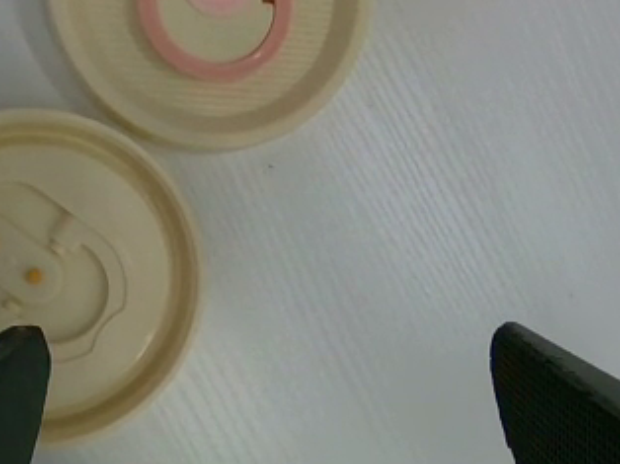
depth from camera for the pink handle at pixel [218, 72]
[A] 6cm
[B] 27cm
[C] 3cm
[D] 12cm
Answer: B
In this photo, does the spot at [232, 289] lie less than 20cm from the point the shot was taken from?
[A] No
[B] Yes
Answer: A
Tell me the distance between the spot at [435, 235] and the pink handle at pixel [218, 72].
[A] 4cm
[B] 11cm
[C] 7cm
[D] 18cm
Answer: B
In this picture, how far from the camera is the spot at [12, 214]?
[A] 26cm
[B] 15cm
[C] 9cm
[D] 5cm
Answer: A
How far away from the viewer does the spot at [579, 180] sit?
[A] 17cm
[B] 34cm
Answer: B
